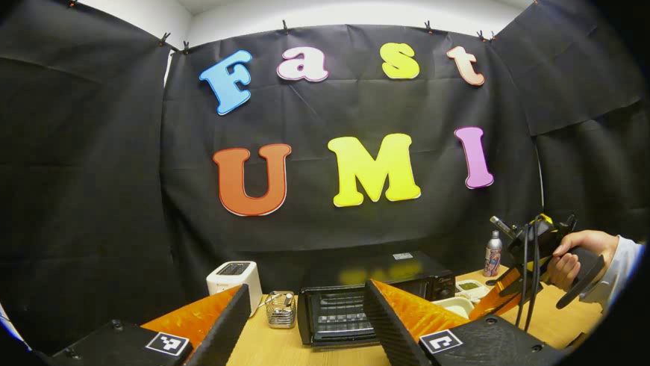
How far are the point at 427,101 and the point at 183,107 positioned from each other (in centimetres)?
103.1

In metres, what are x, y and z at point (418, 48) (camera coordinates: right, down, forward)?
(0.453, -0.710, 0.897)

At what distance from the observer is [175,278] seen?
749 mm

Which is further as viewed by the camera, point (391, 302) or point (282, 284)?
point (282, 284)

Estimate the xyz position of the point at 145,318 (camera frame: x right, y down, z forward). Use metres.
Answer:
(-0.654, 0.582, 0.557)

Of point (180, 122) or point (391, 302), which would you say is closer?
point (391, 302)

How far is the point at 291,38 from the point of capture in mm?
916

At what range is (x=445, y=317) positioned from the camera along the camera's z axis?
0.279 feet

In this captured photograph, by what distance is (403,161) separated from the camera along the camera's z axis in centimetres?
84.6

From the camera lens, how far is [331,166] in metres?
0.857

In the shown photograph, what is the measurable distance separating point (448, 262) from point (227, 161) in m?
0.963

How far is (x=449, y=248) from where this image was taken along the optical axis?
79.5 centimetres

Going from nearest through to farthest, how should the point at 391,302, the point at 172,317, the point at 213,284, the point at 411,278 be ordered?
1. the point at 172,317
2. the point at 391,302
3. the point at 411,278
4. the point at 213,284

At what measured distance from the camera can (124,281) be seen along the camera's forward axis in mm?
535

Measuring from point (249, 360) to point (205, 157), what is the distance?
807mm

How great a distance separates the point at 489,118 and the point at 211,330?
3.739ft

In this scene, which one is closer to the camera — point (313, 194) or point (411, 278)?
point (411, 278)

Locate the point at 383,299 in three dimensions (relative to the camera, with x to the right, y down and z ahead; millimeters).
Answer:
(33, 73, 115)

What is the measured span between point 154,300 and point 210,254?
0.335 m

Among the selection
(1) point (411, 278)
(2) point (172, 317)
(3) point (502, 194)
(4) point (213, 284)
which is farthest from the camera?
(3) point (502, 194)

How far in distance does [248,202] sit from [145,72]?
0.805 metres

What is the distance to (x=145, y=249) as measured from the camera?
2.155 feet

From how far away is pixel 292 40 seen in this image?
916 millimetres
